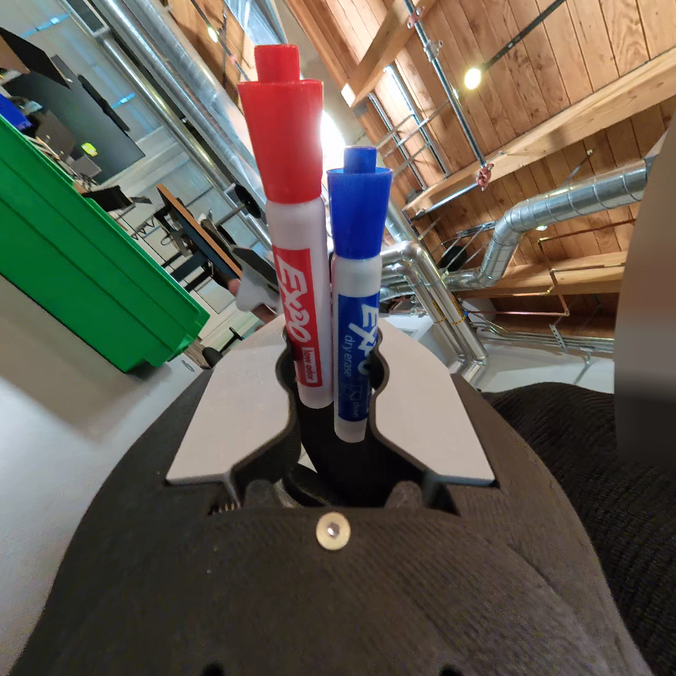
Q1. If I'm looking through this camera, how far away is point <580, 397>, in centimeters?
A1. 31.0 cm

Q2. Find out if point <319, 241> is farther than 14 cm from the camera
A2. no

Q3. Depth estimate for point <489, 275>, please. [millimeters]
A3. 2498 mm

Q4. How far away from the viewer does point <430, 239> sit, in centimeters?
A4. 355.3 cm

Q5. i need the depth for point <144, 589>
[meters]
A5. 0.043 m

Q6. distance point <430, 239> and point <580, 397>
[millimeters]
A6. 3607 mm

